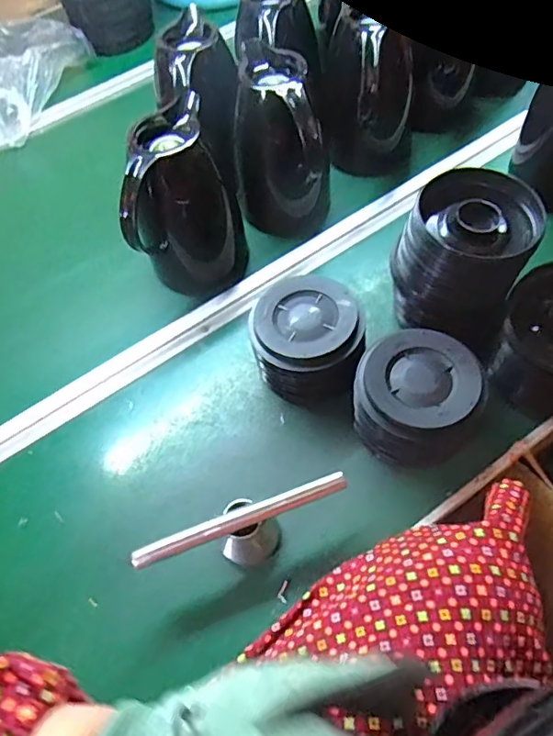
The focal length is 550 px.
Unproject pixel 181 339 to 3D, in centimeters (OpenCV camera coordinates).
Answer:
(-11.8, -3.6, 68.4)

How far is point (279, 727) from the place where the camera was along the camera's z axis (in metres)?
0.233

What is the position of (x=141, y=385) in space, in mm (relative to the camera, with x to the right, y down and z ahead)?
(-161, 21, 654)

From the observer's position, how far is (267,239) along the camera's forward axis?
77.9 centimetres

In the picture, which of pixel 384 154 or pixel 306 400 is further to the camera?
pixel 384 154

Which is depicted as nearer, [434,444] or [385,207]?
[434,444]

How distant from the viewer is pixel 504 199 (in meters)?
0.551

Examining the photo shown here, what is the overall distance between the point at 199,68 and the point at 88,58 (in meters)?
0.449

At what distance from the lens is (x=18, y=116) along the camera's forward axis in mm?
898

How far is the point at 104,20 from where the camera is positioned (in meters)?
0.999

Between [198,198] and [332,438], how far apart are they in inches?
12.83

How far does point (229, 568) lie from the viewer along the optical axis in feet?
1.764

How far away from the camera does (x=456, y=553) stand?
1.407ft

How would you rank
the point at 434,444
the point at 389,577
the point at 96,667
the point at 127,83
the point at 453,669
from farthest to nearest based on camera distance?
the point at 127,83 → the point at 434,444 → the point at 96,667 → the point at 389,577 → the point at 453,669

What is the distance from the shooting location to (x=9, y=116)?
89.0 cm

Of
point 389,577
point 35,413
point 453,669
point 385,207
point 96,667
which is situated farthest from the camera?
point 385,207

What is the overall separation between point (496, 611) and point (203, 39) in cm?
69.1

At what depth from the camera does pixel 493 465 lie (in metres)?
0.564

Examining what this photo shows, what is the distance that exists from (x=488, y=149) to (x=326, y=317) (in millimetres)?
438

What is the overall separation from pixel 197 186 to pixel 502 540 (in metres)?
0.496

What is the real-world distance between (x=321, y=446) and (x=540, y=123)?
0.495m

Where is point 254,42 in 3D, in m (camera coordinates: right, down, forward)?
(-0.026, -0.385, 0.653)
